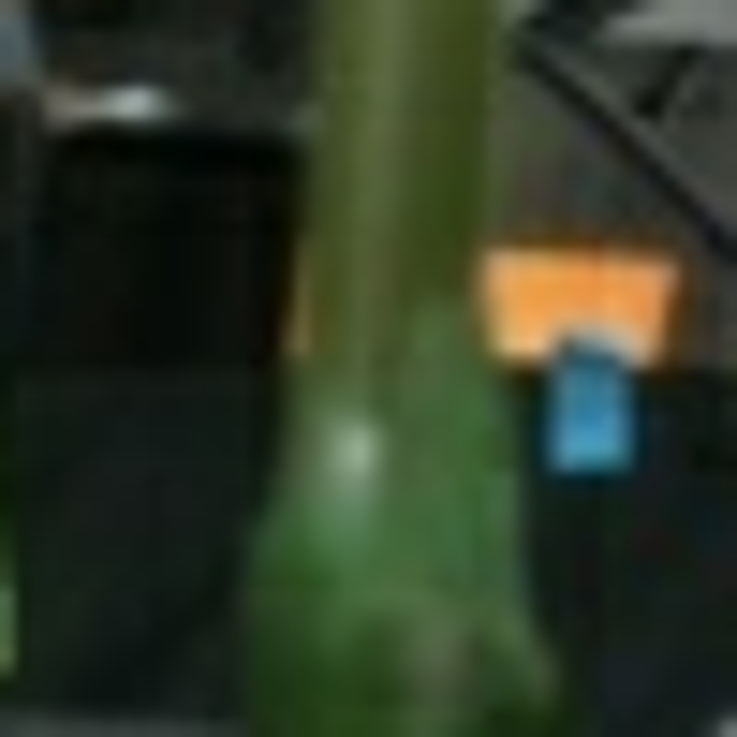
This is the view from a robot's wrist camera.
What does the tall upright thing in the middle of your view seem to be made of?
Plant matter or glossy green material
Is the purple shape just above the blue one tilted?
It's orange, not purple.
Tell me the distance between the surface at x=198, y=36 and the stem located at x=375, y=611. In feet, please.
around 6.2 feet
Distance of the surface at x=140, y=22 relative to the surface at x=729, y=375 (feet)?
around 3.0 feet
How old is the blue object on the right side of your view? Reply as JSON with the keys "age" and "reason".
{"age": null, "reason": "The photo doesn't show how old it is."}
